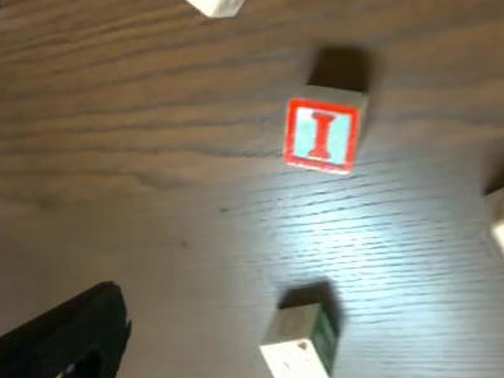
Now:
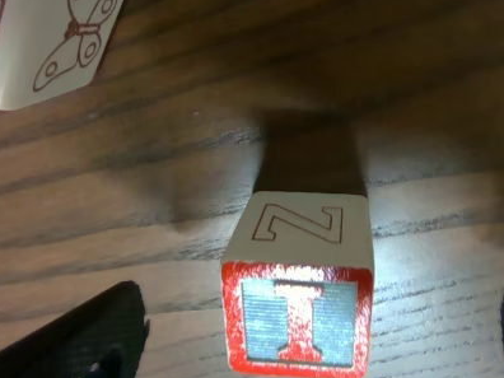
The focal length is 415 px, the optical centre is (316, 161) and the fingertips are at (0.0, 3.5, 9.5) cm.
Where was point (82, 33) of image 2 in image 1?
out of view
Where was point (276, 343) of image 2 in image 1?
[309, 147]
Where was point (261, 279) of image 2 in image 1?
[308, 109]
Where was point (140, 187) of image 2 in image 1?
[246, 78]
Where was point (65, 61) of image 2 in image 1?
[232, 0]
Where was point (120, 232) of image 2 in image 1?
[231, 103]
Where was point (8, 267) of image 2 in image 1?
[167, 118]
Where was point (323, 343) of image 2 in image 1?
[332, 148]
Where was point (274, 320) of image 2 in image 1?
[310, 134]
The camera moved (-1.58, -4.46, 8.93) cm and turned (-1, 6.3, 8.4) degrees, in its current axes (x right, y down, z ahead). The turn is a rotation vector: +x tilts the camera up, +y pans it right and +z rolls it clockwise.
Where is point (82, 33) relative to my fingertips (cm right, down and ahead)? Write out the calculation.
Match in image 1: out of view, so can't triangulate
Depth ≈ 8.0 cm
Right of the camera = (x - centre x) · depth / focal length = (82 - 316) · 8.0 / 415 = -4.5 cm
Down from the camera = (y - centre y) · depth / focal length = (33 - 161) · 8.0 / 415 = -2.5 cm
From the fingertips = (right, down, depth) - fingertips = (-4.5, -2.5, 8.0) - (0.0, 3.5, 9.5) = (-4.5, -6.0, -1.5) cm
If I closed now, would that point be between the fingertips? no
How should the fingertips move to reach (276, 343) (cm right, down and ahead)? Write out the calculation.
Match in image 1: (309, 147)
Lens distortion: small
Corrected for the turn = (309, 147) rotated by (1, -6.3, -8.4) degrees = (261, 144)
Shift in y = 144 - 343 = -199 px
Pixels from centre = 144 - 161 = -17 px
Depth = (focal length · move down - pixels from centre · move ahead) / shift = (415 · (-4.46) - (-17) · 8.93) / (-199) = (-1850.9 - (-151.81)) / (-199) = -1699.09 / (-199) = 8.5 cm
Right of the camera = (x - centre x) · depth / focal length = (276 - 316) · 8.5 / 415 = -0.8 cm
Down from the camera = (y - centre y) · depth / focal length = (343 - 161) · 8.5 / 415 = 3.7 cm
From the fingertips = (right, down, depth) - fingertips = (-0.8, 3.7, 8.5) - (0.0, 3.5, 9.5) = (-0.8, 0.2, -1.0) cm
If I closed now, would that point be between the fingertips? yes
